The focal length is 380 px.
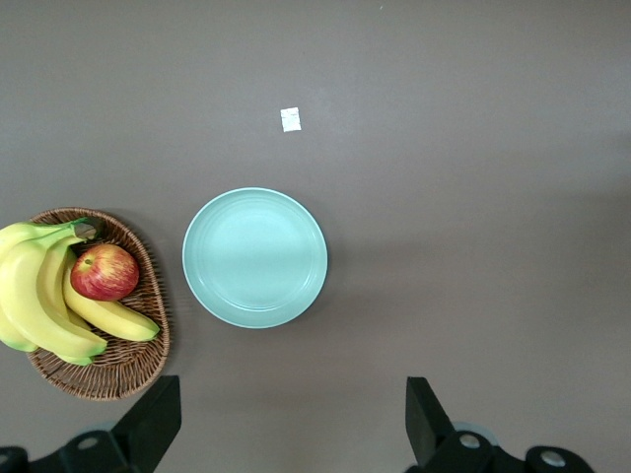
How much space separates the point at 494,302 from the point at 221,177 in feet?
1.429

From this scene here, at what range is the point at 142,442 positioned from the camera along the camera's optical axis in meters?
0.117

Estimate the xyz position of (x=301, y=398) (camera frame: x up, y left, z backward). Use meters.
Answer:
(-0.243, 0.027, -0.587)

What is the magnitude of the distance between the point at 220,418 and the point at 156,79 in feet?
1.652

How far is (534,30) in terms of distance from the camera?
0.502 m

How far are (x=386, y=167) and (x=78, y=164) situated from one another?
427 mm

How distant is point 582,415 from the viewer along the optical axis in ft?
1.961

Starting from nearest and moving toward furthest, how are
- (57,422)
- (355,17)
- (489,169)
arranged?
(355,17) → (489,169) → (57,422)

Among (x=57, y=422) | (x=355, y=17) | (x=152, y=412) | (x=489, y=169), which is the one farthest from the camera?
(x=57, y=422)

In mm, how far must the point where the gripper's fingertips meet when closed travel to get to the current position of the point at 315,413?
475

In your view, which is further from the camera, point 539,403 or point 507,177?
point 539,403

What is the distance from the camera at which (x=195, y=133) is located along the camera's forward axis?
51.9cm

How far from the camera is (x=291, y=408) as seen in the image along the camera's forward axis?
1.935 feet

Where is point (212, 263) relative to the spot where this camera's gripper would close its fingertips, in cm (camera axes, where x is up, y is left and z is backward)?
(3.0, 14.1, -38.0)

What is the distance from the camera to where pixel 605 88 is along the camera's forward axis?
0.515m

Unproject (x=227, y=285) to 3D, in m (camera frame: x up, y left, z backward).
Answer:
(-0.064, 0.131, -0.549)

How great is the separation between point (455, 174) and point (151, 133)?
1.390 feet

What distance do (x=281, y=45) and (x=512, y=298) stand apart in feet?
1.588

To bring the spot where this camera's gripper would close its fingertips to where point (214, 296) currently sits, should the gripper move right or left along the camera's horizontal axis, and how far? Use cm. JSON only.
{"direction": "left", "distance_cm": 13.8}

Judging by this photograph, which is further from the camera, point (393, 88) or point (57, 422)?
point (57, 422)

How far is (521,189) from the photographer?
53.7 cm

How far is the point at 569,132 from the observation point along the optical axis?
525mm

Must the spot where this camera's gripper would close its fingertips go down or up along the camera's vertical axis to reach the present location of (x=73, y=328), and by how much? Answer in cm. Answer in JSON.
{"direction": "down", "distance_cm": 4.9}

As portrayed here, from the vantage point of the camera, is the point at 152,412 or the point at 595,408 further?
the point at 595,408

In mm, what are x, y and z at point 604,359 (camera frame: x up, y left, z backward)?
(-182, -440, -583)

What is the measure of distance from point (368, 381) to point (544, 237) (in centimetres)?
33.6

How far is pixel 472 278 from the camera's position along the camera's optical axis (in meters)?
0.558
